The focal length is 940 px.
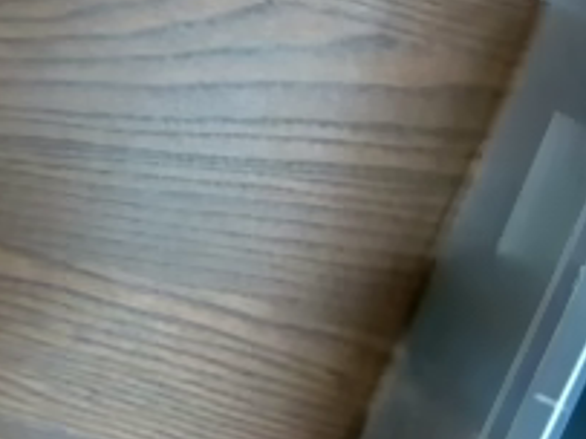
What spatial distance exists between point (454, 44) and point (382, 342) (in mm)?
126

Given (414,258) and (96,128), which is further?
(414,258)

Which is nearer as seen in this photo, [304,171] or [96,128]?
[96,128]

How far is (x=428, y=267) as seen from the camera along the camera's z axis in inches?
16.40

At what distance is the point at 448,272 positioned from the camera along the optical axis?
0.405 metres

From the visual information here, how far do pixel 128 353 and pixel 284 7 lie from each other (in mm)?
154

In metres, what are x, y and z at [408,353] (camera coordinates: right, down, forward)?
(0.045, 0.056, 0.408)

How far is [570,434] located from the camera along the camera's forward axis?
0.308 meters

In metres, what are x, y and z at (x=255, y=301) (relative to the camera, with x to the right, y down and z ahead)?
(-0.017, 0.034, 0.397)

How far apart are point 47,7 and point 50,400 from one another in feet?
0.523

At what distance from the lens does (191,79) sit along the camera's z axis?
1.245 feet

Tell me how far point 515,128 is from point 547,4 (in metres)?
0.055

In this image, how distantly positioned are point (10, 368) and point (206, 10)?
0.165 m

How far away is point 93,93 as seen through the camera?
36.9cm

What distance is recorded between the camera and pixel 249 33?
15.13 inches

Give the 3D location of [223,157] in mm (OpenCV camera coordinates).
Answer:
(-29, -25, 387)

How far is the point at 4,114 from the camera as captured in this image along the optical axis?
0.359 meters

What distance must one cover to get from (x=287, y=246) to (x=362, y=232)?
0.032 metres

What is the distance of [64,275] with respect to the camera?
1.222 ft

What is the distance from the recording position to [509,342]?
318mm
